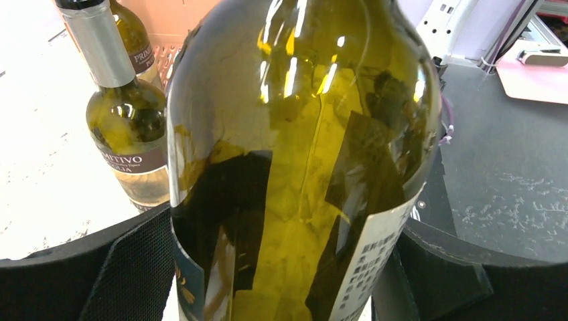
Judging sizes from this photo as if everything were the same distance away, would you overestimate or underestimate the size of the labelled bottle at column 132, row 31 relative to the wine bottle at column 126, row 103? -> Underestimate
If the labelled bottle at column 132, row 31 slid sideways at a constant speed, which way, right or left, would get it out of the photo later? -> Right
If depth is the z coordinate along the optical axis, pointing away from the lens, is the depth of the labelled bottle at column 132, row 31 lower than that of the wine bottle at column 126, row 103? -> No
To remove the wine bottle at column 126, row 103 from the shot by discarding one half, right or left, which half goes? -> Left
